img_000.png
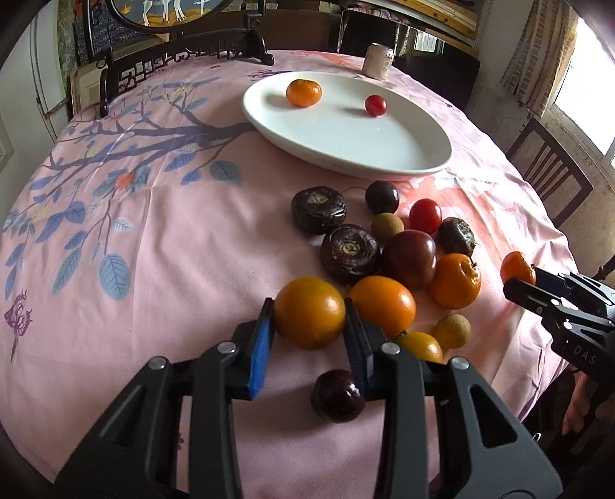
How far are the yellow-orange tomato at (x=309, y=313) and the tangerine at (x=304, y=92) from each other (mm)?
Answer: 261 mm
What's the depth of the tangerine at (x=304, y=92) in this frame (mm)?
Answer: 247 mm
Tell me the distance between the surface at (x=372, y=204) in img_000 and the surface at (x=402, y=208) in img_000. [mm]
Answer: 44 mm
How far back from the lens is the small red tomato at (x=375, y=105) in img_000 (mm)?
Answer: 270 mm
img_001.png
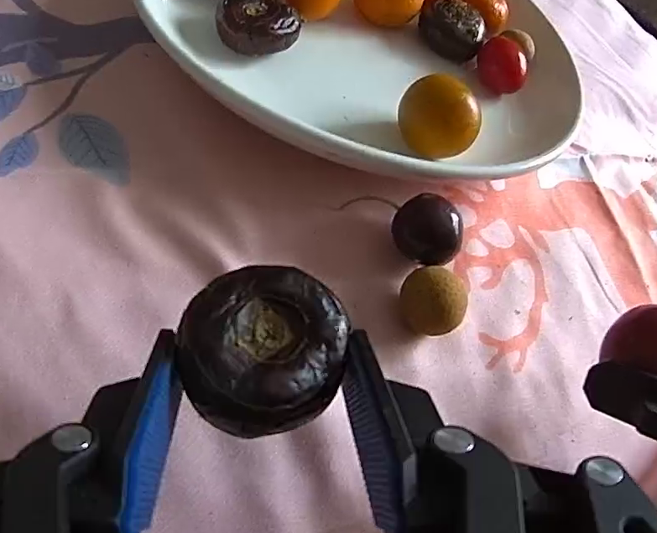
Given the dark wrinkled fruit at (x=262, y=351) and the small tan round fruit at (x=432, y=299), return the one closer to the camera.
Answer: the dark wrinkled fruit
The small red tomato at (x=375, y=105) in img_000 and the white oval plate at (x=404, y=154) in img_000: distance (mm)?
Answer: 89 mm
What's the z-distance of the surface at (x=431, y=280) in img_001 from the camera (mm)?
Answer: 179 mm
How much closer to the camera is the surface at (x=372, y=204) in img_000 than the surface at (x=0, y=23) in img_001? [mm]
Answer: 29 mm
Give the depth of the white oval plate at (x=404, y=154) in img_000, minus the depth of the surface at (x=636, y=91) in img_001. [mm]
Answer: -94 mm
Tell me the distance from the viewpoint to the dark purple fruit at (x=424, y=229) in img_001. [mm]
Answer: 184 mm
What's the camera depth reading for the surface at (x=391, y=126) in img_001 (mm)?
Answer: 230 mm
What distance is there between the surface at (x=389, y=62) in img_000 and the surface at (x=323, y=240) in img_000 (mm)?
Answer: 520 mm
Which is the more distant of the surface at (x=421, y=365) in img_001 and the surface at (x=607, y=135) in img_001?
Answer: the surface at (x=607, y=135) in img_001
